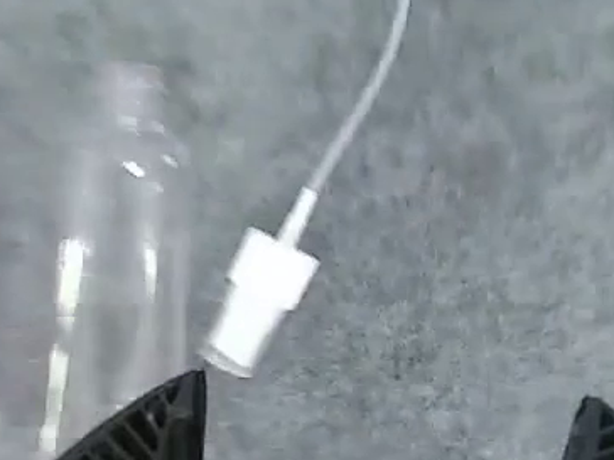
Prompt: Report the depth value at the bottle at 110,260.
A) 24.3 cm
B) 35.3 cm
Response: A

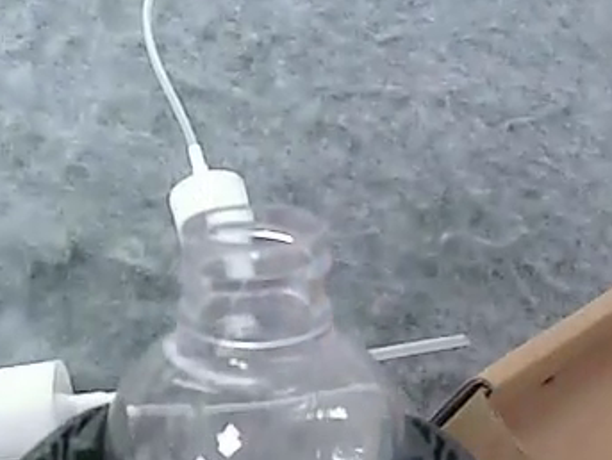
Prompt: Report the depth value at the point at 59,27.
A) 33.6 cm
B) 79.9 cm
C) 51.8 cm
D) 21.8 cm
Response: A

